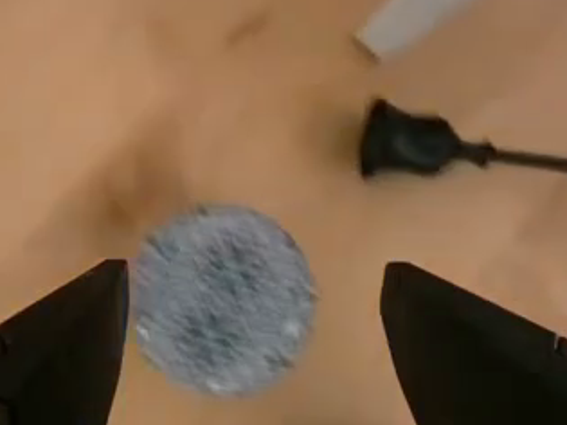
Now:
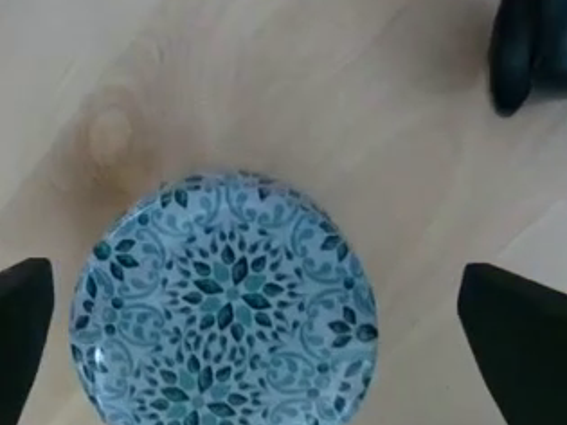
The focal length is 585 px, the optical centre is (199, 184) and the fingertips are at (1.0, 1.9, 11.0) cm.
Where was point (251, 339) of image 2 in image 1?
[243, 298]
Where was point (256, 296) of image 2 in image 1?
[246, 271]
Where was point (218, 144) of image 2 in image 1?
[195, 188]
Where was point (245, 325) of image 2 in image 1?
[240, 289]
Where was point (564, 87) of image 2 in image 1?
[396, 165]
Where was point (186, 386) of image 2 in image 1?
[201, 327]
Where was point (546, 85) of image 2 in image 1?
[387, 163]
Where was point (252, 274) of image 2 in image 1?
[244, 258]
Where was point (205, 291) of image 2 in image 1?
[217, 268]
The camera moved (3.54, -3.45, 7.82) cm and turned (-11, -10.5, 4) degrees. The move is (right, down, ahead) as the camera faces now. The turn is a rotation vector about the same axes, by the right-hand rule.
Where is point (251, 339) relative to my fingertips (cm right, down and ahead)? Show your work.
In image 1: (243, 298)
Lens distortion: small
Without the rotation = (243, 298) rotated by (11, 10.5, -4) degrees = (356, 179)
Parallax in y = 179 − 339 = -160 px
Pixels from centre = 179 − 184 = -5 px
Depth = (focal length × move down − pixels from centre × move ahead) ÷ parallax = (585 × (-3.45) − (-5) × 7.82) ÷ (-160) = (-2018.25 − (-39.1)) ÷ (-160) = -1979.15 ÷ (-160) = 12.4 cm
Right of the camera = (x − centre x) × depth ÷ focal length = (251 − 199) × 12.4 ÷ 585 = 1.1 cm
Down from the camera = (y − centre y) × depth ÷ focal length = (339 − 184) × 12.4 ÷ 585 = 3.3 cm
Offset = (right, down, depth) − fingertips = (1.1, 3.3, 12.4) − (1.0, 1.9, 11.0) = (0.1, 1.4, 1.4) cm
Between the fingers? no
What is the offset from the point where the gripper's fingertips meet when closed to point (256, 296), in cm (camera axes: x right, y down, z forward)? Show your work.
In image 1: (246, 271)
Lens distortion: small
Without the rotation = (246, 271) rotated by (11, 10.5, -4) degrees = (358, 151)
Parallax in y = 151 − 296 = -145 px
Pixels from centre = 151 − 184 = -33 px
Depth = (focal length × move down − pixels from centre × move ahead) ÷ parallax = (585 × (-3.45) − (-33) × 7.82) ÷ (-145) = (-2018.25 − (-258.06)) ÷ (-145) = -1760.19 ÷ (-145) = 12.1 cm
Right of the camera = (x − centre x) × depth ÷ focal length = (256 − 199) × 12.1 ÷ 585 = 1.2 cm
Down from the camera = (y − centre y) × depth ÷ focal length = (296 − 184) × 12.1 ÷ 585 = 2.3 cm
Offset = (right, down, depth) − fingertips = (1.2, 2.3, 12.1) − (1.0, 1.9, 11.0) = (0.2, 0.4, 1.1) cm
Between the fingers? maybe
